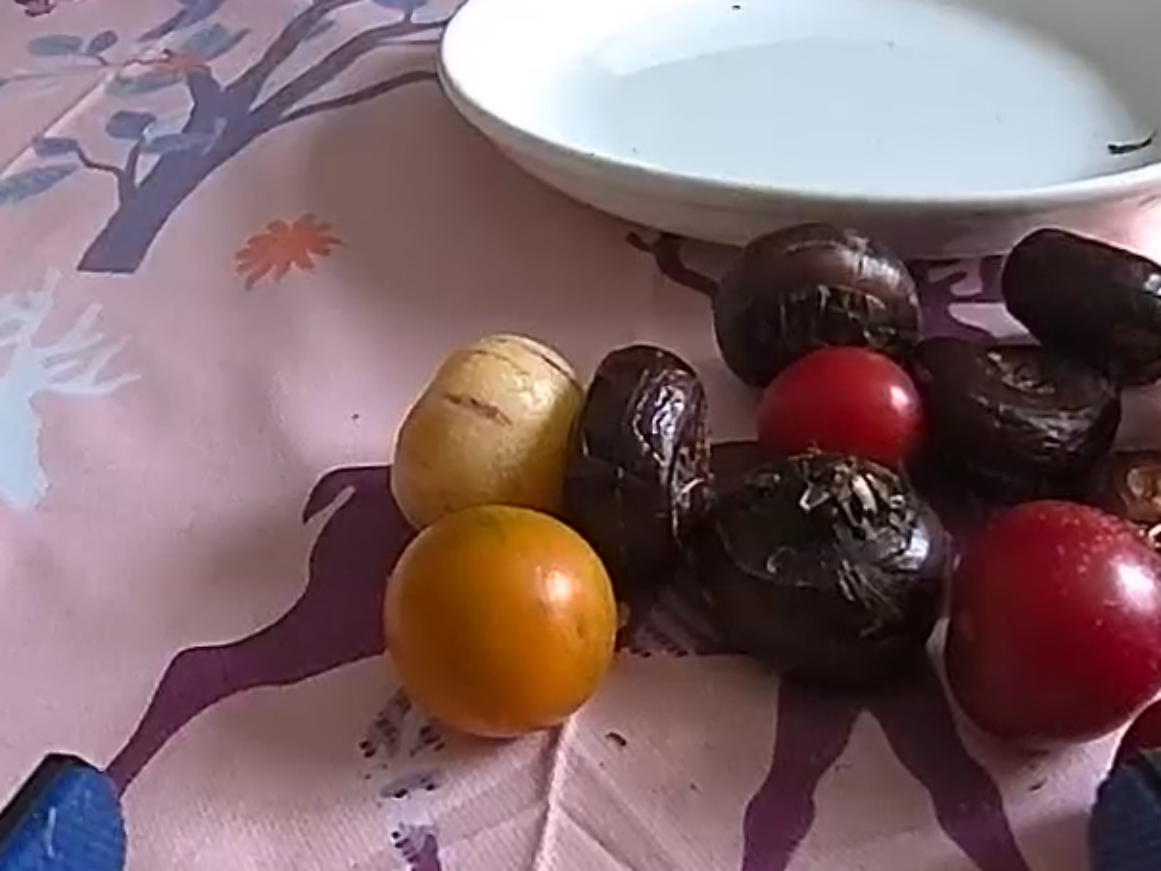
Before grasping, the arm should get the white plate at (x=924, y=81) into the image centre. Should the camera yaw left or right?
Right

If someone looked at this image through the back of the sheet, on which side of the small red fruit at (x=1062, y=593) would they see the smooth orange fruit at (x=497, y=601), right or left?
Right

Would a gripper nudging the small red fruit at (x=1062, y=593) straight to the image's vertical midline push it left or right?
Left

